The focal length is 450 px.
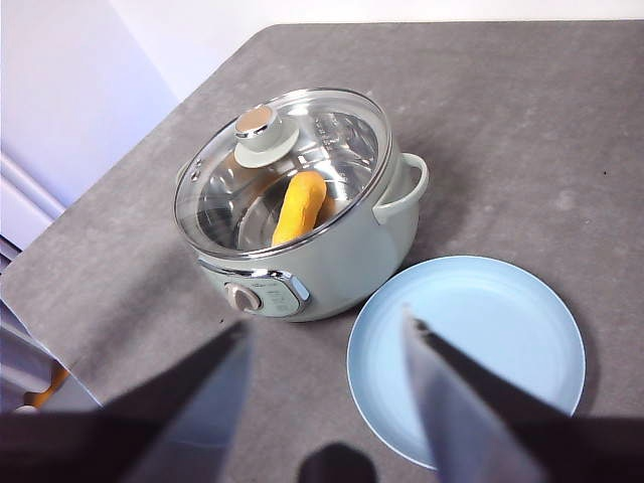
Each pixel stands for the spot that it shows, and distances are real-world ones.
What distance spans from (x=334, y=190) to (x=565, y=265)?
0.856 feet

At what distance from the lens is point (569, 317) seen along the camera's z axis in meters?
0.39

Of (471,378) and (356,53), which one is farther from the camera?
(356,53)

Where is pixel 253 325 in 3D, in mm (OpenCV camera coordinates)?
(-89, 99, 525)

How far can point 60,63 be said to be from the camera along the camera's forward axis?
129.0 centimetres

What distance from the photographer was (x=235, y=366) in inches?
4.30

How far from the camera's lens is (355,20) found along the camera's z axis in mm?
895

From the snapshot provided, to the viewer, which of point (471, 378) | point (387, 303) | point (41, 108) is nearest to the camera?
point (471, 378)

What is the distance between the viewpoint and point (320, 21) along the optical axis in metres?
0.95

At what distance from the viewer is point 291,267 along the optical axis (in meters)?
0.41

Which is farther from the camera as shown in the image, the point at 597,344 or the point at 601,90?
the point at 601,90

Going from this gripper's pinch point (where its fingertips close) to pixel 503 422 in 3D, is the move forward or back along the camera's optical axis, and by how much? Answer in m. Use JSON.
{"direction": "back", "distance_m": 0.056}

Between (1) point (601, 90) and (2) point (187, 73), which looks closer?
(1) point (601, 90)

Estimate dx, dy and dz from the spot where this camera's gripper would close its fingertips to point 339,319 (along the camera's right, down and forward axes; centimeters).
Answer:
(1.0, 6.0, 35.5)

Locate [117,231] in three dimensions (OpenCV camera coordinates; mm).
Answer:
(-341, -13, 731)

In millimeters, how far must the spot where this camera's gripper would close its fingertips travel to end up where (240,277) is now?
295

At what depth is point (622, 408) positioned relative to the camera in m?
0.35

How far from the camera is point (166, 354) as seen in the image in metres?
0.54

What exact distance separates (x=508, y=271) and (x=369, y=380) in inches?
6.60

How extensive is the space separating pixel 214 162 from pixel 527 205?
353 millimetres

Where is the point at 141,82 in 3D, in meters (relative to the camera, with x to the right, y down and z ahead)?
(-0.602, -0.505, 1.455)

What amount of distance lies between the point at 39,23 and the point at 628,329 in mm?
1481

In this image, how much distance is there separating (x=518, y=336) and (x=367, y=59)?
1.874ft

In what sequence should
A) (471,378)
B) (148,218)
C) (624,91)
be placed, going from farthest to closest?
1. (148,218)
2. (624,91)
3. (471,378)

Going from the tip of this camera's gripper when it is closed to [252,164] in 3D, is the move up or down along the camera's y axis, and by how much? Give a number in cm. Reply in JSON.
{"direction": "up", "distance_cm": 9.8}

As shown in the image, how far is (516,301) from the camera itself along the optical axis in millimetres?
425

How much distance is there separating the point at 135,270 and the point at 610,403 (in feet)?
1.94
